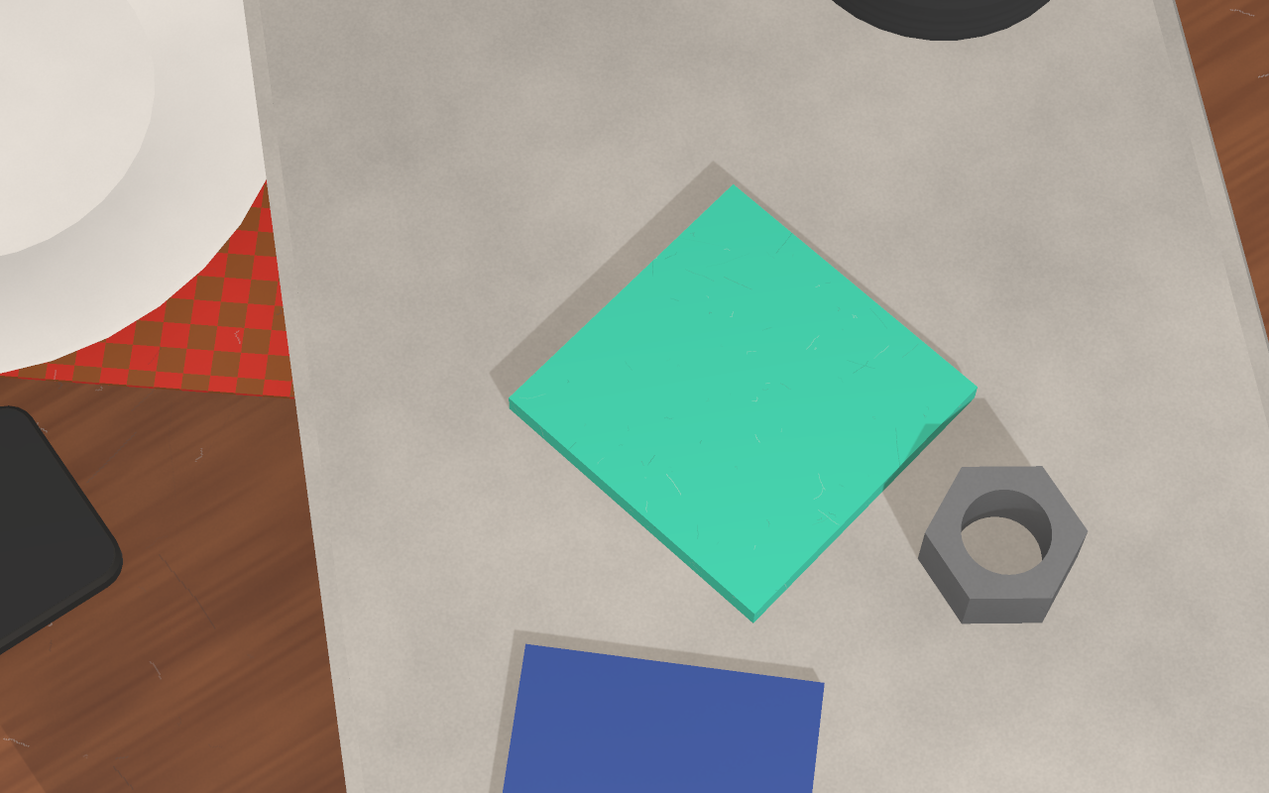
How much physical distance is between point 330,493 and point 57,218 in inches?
13.79

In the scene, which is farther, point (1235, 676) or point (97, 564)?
point (97, 564)

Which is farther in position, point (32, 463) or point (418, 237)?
point (32, 463)

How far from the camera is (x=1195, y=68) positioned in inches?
41.64

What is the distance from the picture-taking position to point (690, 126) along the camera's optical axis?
746mm

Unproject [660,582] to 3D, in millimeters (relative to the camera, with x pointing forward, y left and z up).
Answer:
(698, -6, -43)

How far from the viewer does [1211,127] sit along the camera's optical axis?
104.8 cm

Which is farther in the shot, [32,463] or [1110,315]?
[32,463]

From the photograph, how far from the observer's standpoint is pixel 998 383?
2.359 feet

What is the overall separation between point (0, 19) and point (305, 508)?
8.38 inches

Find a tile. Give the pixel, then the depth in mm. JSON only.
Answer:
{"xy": [743, 401], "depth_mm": 709}

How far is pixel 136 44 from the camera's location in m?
1.05

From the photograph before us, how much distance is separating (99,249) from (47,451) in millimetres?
73

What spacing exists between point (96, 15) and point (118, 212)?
80 millimetres

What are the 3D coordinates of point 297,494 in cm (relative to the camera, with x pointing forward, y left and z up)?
(98.9, 11.0, -3.2)

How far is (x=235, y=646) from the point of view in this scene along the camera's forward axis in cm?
96.8

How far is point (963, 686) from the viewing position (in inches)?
27.10

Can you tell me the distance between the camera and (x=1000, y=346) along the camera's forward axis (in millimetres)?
723
